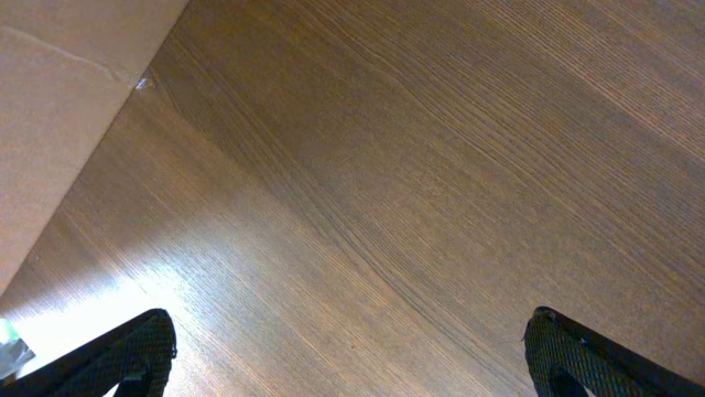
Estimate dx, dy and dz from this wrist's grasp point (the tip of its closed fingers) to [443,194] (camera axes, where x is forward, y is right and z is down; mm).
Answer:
(262, 89, -39)

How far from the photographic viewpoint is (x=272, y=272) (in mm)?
399

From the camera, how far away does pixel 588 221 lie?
1.080ft

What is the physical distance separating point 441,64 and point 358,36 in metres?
0.092

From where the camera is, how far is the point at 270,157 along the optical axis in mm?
398

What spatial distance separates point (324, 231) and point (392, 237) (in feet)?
0.241

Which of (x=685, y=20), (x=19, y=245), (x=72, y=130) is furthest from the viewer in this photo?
(x=19, y=245)

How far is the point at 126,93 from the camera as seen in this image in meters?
0.433

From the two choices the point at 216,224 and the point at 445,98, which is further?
the point at 216,224

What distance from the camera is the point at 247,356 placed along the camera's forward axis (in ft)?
1.336

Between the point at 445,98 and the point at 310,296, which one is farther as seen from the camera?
the point at 310,296

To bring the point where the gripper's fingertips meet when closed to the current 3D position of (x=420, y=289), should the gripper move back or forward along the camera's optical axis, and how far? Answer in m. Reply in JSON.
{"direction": "forward", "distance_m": 0.268}

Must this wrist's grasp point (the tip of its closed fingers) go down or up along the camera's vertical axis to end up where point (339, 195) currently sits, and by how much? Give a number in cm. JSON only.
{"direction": "up", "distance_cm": 3.8}

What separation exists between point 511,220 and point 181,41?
0.421m

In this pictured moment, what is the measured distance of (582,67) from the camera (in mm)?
329

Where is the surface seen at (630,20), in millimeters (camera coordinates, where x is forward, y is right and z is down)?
(321, 250, -162)

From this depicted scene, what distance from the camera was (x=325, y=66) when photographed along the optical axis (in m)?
0.384

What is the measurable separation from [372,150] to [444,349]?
214 mm

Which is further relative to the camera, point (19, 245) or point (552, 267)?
point (19, 245)

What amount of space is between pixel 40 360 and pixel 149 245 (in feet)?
0.778

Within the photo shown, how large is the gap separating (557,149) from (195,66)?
15.84 inches

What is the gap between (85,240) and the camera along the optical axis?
17.95 inches

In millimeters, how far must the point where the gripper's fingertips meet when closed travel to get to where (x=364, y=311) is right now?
293

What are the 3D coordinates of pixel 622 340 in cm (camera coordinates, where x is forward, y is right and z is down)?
(32.4, 24.5, 12.8)

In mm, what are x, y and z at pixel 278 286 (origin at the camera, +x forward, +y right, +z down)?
(398, -86, 96)

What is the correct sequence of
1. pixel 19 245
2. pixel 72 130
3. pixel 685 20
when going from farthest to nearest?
pixel 19 245 → pixel 72 130 → pixel 685 20

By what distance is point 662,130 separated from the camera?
1.036 feet
